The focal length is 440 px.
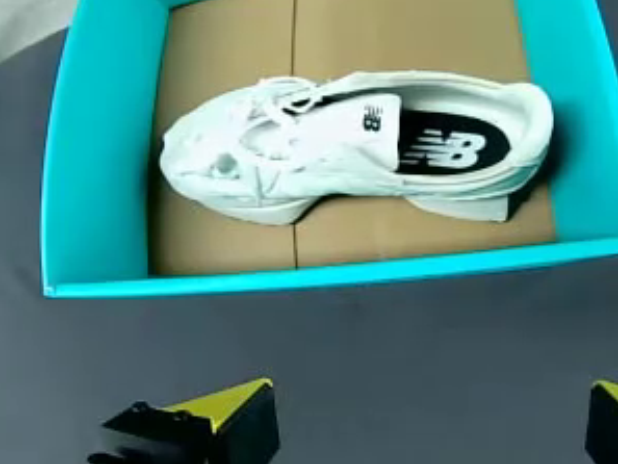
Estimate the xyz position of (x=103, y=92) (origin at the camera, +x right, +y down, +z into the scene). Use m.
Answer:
(-0.179, -0.111, 0.326)

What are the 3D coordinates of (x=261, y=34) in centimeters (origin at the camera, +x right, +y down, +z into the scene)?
(-5.5, -18.5, 38.8)

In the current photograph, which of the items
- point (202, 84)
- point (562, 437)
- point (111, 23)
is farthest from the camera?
point (202, 84)

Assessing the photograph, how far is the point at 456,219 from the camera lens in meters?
0.329

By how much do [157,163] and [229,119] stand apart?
142 millimetres

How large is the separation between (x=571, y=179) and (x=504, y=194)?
2.18 inches

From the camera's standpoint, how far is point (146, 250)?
391 mm

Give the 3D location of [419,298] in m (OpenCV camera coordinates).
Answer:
(0.086, 0.053, 0.334)

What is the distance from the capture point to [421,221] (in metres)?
0.336

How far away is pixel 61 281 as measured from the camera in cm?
27.1

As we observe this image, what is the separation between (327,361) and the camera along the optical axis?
34.7 centimetres

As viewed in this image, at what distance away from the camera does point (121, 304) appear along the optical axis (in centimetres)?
39.8

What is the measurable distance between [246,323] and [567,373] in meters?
0.272

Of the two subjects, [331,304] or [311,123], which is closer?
[311,123]

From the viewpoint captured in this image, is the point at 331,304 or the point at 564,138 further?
the point at 331,304

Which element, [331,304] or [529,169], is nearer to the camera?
[529,169]

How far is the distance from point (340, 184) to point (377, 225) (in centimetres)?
8.4

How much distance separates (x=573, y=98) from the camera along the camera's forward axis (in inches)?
9.52

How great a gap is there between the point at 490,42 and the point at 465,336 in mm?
256

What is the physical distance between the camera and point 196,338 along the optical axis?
37.6 cm

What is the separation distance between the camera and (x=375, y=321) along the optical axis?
341mm

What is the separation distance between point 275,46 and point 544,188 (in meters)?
0.271

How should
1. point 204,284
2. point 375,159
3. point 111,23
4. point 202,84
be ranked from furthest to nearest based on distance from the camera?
point 202,84
point 111,23
point 375,159
point 204,284
